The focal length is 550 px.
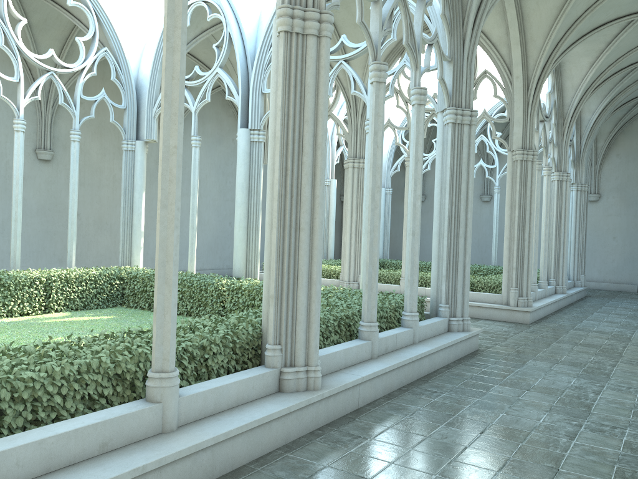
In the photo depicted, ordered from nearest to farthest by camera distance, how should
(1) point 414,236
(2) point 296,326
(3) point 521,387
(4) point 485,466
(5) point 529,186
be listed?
(4) point 485,466
(2) point 296,326
(3) point 521,387
(1) point 414,236
(5) point 529,186

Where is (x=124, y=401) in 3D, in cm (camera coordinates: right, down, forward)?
(-159, 133, 452)

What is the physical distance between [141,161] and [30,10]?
16.8ft

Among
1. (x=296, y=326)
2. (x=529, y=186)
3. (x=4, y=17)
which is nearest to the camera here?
(x=296, y=326)

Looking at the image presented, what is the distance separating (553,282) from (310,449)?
1406cm

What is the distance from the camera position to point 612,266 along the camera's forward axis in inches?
921

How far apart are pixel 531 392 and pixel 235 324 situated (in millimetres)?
3903

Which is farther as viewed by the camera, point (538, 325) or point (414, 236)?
point (538, 325)

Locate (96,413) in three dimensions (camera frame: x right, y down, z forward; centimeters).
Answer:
(-154, 121, 383)

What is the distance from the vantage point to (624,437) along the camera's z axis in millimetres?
5444

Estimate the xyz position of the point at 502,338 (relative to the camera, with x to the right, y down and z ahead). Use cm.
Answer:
(356, 193, 1071)

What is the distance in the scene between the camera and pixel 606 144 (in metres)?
23.2

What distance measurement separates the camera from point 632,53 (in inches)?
633

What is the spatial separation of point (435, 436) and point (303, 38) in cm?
403

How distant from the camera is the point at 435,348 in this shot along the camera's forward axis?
7.78 meters

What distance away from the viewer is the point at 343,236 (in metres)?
15.9

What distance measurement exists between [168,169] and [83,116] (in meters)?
15.0

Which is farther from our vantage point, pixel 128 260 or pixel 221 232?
pixel 221 232

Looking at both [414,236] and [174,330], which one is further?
[414,236]

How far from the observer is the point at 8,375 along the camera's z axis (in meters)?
3.64

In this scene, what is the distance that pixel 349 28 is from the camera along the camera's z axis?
47.3ft

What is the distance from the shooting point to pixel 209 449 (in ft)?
13.5

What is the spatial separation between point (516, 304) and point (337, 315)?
748cm
